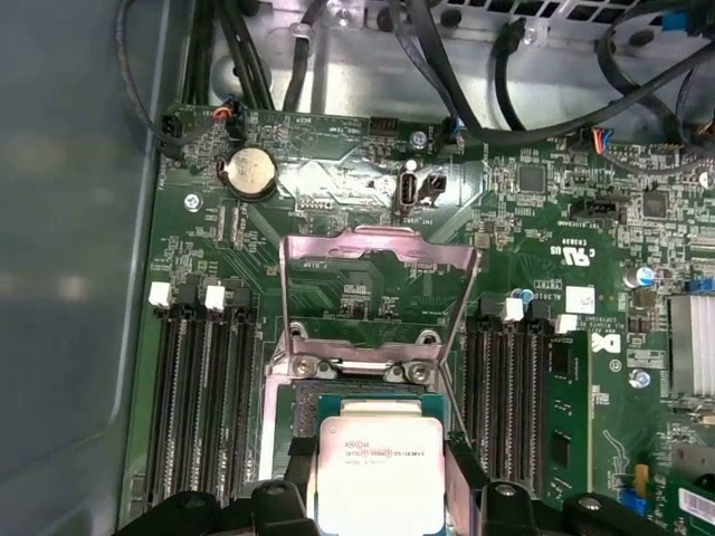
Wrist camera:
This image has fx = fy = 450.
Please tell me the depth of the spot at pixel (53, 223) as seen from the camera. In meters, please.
about 0.124 meters
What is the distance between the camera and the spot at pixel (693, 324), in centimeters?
about 18.2 centimeters
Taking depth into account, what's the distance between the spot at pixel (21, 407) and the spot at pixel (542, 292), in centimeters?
about 18.7 centimeters
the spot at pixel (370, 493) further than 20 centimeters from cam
no
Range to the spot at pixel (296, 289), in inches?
about 7.3 inches
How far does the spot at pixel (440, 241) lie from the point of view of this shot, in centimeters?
about 19.1 centimeters
